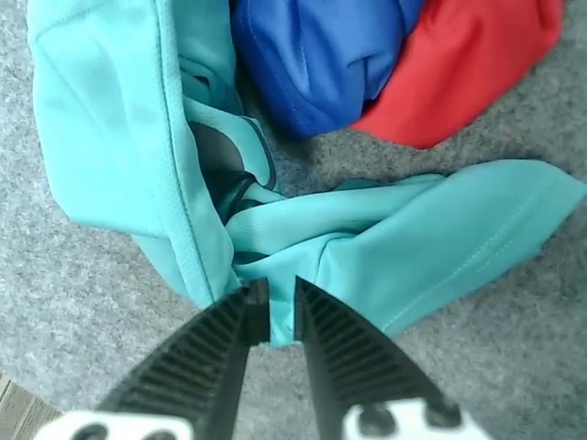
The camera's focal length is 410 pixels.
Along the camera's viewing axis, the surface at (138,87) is 13.3 centimetres out.
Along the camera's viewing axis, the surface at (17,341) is 23.8 centimetres out.
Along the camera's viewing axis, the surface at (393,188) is 16.9 centimetres out.
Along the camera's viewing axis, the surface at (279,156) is 20.6 centimetres out.
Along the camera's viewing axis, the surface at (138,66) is 13.1 centimetres out.
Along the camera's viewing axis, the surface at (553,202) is 16.5 centimetres out.
